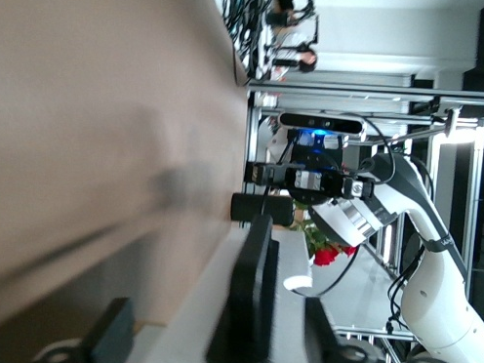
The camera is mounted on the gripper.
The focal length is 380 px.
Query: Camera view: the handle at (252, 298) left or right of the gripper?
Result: Right
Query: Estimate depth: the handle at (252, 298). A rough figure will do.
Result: 0.15 metres
